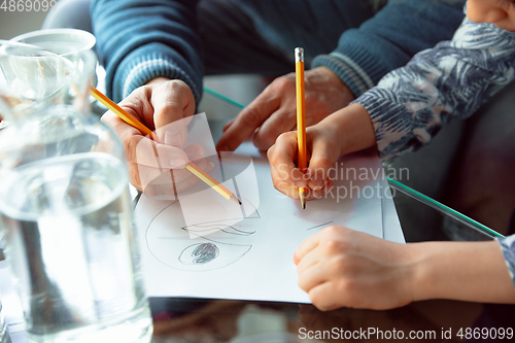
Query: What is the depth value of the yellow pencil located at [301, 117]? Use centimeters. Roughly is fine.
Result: 60
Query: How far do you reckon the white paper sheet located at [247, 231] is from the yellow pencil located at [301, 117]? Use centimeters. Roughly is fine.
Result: 13
